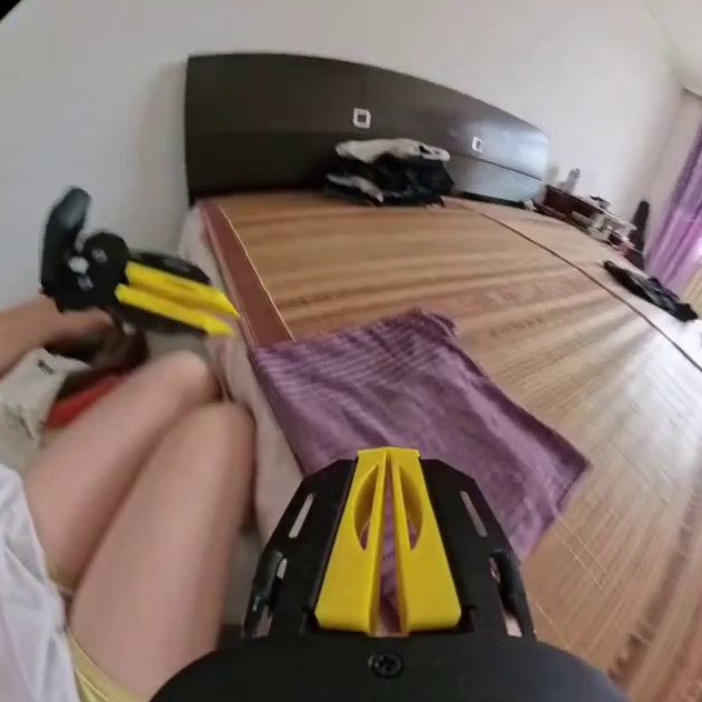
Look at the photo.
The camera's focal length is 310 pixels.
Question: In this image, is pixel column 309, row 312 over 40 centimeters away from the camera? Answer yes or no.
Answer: yes

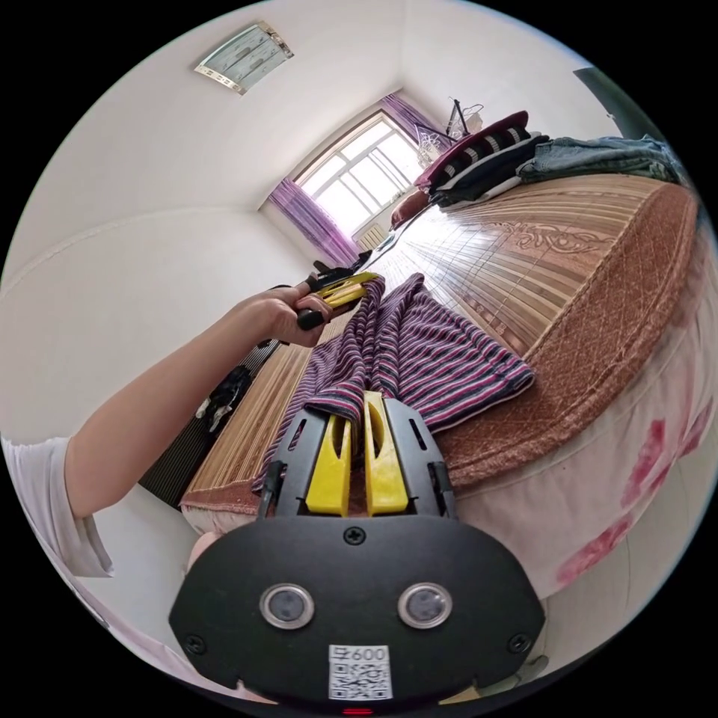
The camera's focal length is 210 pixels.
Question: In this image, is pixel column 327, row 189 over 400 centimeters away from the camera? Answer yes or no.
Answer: yes

